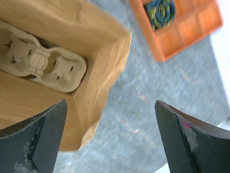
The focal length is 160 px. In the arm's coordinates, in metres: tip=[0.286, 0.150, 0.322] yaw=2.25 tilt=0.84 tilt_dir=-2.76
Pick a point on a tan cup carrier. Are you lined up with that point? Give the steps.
Tan cup carrier: pixel (37, 58)
Spot straight below the gripper: (103, 100)
Error right in the image ≈ -0.095 m
Error up in the image ≈ 0.064 m
Image right, in the arm's axes = (cos(yaw), sin(yaw)) = (cos(2.25), sin(2.25)) = (-0.628, 0.778)
Image up, in the arm's axes = (-sin(yaw), cos(yaw)) = (-0.778, -0.628)
Move = error right · image right + error up · image up = -0.095 · (-0.628, 0.778) + 0.064 · (-0.778, -0.628) = (0.010, -0.114) m
New position = tip + move = (0.286, 0.150) + (0.010, -0.114) = (0.296, 0.036) m
Length of the move = √(0.010² + (-0.114)²) = 0.114 m
Lined up (within 0.02 m)? 0.114 ≥ 0.02, so no
